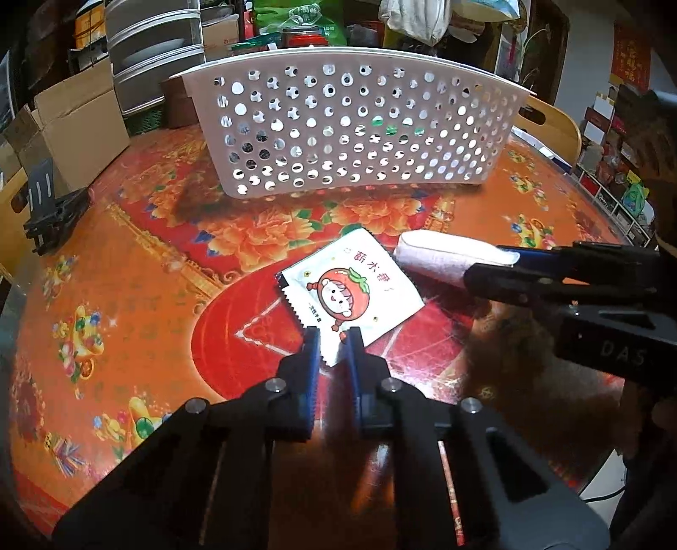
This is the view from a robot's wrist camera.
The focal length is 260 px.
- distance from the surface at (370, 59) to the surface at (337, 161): 83 millimetres
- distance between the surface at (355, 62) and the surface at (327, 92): 27 millimetres
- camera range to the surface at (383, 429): 64 millimetres
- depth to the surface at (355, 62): 123 millimetres
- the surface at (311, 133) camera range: 163 millimetres
